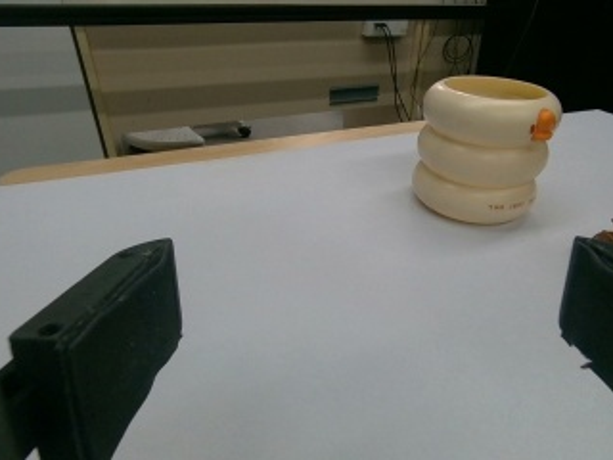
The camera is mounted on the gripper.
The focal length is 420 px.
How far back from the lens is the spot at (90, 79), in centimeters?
Approximately 127.4 cm
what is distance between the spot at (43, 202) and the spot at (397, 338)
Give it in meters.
Approximately 0.317 m
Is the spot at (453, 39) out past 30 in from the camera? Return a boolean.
True
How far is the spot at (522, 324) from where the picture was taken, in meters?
Approximately 0.237 m
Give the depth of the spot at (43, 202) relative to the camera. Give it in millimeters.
Approximately 362 mm
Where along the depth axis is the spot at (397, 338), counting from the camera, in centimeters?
Approximately 22.9 cm
